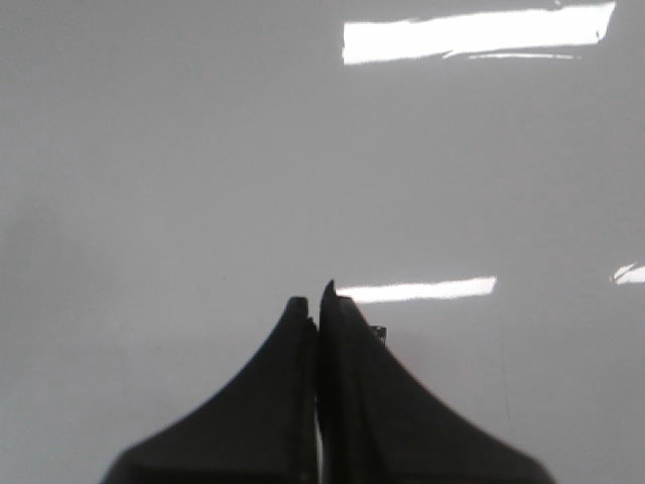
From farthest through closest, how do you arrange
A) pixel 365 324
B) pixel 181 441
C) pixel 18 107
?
1. pixel 18 107
2. pixel 365 324
3. pixel 181 441

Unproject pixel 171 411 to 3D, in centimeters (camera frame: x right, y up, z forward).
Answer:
(-12.3, -15.5, 40.8)

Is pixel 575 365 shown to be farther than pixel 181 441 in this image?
Yes

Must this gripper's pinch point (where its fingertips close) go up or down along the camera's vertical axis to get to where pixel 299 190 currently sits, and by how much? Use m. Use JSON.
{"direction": "up", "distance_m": 0.061}

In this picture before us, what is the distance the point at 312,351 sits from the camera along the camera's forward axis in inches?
3.54

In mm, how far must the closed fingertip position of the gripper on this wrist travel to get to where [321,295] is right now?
313

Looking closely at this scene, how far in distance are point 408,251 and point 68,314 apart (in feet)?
0.967

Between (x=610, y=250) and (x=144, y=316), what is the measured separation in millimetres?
404

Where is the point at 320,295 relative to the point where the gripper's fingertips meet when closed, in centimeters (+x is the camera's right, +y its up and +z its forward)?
(-0.1, -3.1, 31.1)

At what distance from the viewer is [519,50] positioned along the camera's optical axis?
0.470 m

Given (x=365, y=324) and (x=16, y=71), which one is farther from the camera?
(x=16, y=71)

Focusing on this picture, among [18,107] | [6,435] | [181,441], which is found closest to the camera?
[181,441]

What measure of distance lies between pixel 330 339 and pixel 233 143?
37.9cm

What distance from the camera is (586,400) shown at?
415 mm

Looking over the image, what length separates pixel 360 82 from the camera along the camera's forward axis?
46.5 centimetres

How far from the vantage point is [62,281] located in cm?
42.7

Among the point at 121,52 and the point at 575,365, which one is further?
the point at 121,52

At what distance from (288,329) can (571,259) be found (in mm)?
408

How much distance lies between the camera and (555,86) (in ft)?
1.517

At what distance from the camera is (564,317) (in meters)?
0.427

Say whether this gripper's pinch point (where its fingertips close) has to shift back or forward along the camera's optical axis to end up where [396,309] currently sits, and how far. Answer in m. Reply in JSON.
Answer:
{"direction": "forward", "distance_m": 0.310}

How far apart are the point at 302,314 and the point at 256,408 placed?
1.40 inches

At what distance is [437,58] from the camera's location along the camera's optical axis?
1.538 feet

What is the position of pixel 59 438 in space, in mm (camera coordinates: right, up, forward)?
(-212, -174, 404)

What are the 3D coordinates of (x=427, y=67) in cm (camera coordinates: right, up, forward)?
(9.8, 14.5, 46.7)

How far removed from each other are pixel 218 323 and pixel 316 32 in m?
0.283

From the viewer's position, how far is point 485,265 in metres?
0.435
